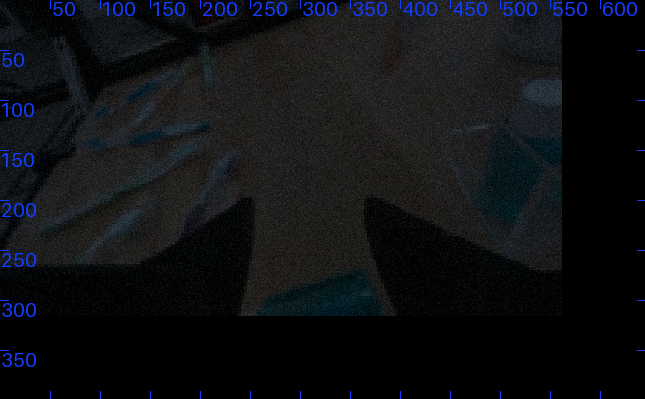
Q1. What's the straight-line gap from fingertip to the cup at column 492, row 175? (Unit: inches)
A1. 5.6 inches

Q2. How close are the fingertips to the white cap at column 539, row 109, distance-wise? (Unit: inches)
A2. 4.8 inches

